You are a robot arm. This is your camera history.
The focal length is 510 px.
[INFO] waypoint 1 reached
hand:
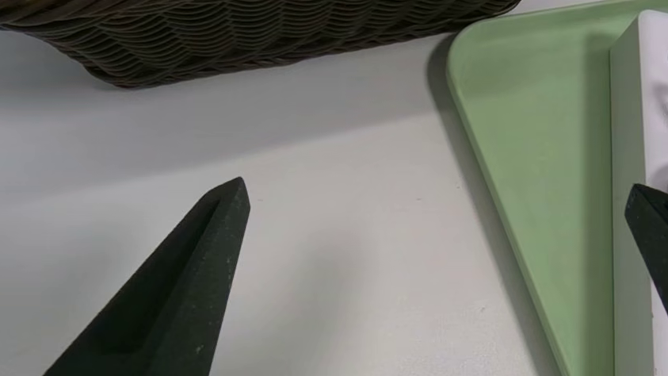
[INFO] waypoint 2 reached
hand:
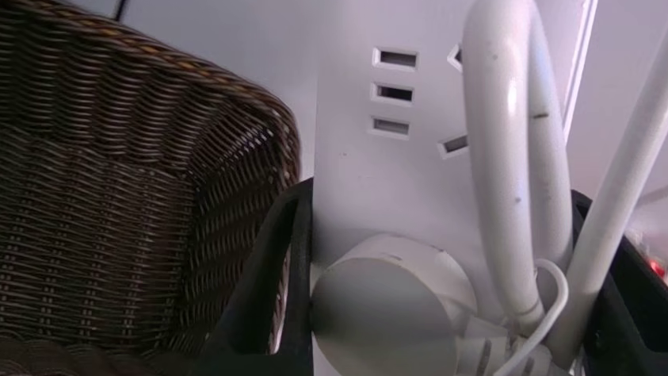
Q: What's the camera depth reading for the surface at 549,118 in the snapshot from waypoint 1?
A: 268 millimeters.
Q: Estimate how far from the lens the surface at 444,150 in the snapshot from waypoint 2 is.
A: 101 millimeters.
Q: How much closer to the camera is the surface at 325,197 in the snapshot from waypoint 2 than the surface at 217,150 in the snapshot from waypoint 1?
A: 146 millimeters.
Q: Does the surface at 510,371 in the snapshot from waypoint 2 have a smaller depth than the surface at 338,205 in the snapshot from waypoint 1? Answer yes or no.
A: Yes.
